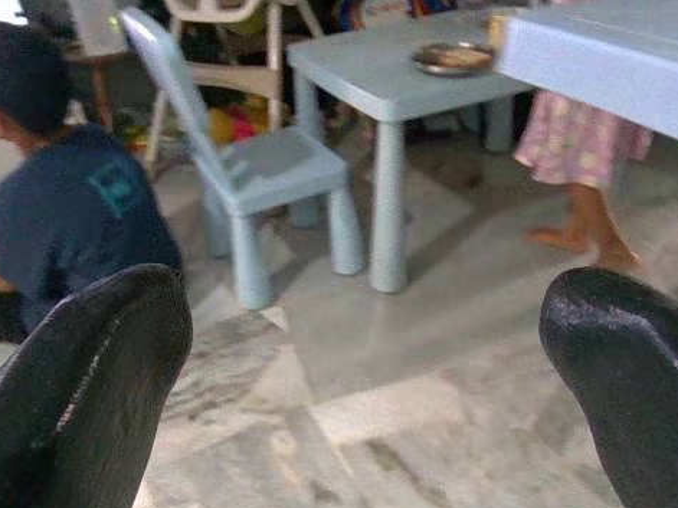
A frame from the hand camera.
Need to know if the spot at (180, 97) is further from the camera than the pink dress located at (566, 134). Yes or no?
No

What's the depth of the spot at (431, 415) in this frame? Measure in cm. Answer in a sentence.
The spot at (431, 415) has a depth from the camera of 106.2 centimetres.

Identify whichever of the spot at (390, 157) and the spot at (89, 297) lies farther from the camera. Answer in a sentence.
Depth comparison of the spot at (390, 157) and the spot at (89, 297): the farther is the spot at (390, 157).

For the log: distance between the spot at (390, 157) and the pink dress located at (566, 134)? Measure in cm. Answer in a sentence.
The estimated distance from the pink dress located at (566, 134) to the spot at (390, 157) is 37.2 centimetres.

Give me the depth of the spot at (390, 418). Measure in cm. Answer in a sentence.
From the lens, the spot at (390, 418) is about 106.4 centimetres away.

